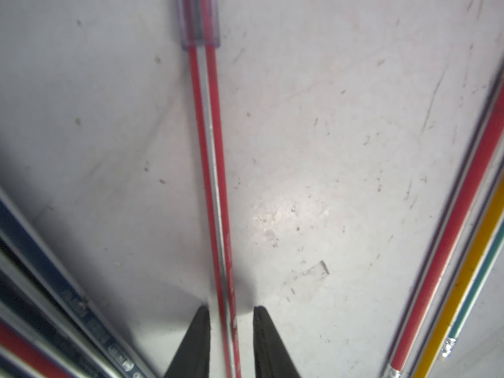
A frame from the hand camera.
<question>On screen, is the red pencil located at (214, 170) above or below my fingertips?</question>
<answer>above</answer>
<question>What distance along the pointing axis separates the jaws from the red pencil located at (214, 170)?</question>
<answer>0.3 inches</answer>
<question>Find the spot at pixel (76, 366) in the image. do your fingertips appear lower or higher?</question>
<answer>higher</answer>
